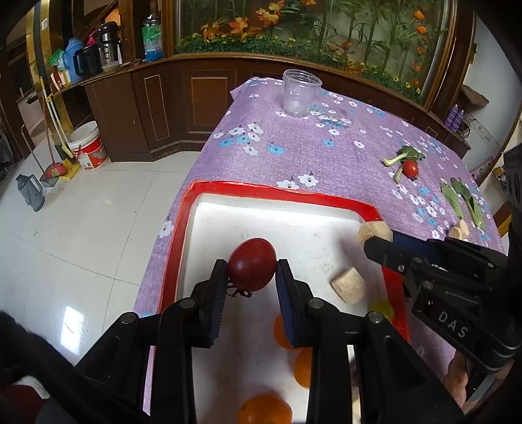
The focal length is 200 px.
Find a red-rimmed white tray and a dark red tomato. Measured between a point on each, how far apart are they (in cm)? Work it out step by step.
Red-rimmed white tray: at (312, 230), depth ≈ 19.9 cm
Dark red tomato: at (251, 268), depth ≈ 10.8 cm
Gap across the image ≈ 6.5 cm
Depth gap = 19.9 − 10.8 = 9.1 cm
Straight-line distance = √(gap across the image² + depth gap²) = √(6.5² + 9.1²) = 11.2 cm
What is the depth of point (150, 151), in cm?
129.1
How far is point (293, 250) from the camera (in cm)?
18.3
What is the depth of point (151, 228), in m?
1.05
